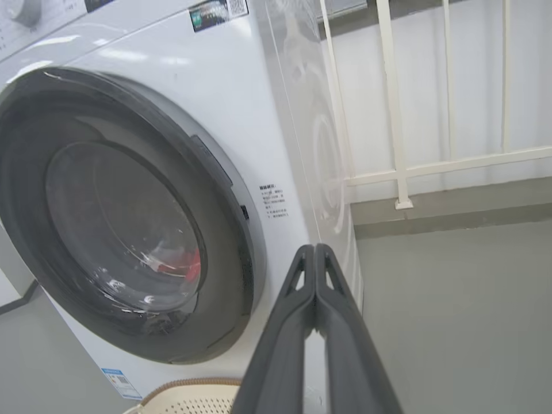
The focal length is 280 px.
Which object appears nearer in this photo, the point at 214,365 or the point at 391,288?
the point at 214,365

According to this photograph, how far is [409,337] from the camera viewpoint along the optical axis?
0.665 m

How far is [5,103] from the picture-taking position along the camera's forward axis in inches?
15.41

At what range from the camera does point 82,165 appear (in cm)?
46.4

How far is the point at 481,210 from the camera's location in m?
1.027

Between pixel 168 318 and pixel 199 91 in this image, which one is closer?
pixel 199 91

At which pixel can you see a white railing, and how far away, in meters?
(398, 114), 1.133 meters

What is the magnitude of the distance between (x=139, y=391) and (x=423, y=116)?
4.411 ft

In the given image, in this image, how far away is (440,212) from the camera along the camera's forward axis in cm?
110.4

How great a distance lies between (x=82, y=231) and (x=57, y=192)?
9.0 centimetres

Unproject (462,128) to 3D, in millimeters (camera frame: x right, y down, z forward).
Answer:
(764, -326, 1110)

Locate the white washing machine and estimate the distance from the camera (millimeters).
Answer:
(237, 86), 334 millimeters

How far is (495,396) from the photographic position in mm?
464

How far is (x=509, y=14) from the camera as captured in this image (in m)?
0.928

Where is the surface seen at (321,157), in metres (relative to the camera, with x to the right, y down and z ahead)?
(0.081, -0.088, 0.512)

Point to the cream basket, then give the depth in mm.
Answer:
(191,386), 562 mm

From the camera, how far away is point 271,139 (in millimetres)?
343

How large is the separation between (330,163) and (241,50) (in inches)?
12.73

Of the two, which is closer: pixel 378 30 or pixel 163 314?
pixel 163 314

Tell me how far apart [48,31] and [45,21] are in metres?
0.012
